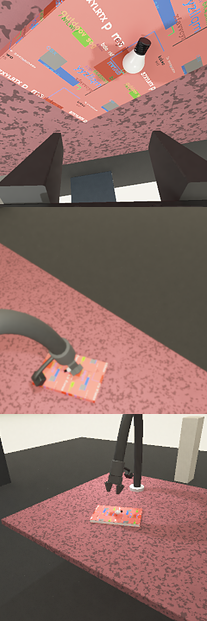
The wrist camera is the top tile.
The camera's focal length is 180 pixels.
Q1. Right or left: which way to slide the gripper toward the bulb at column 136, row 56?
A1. right

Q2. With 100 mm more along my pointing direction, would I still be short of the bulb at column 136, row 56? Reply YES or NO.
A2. NO

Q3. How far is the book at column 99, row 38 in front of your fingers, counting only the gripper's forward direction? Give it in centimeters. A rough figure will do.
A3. roughly 9 cm

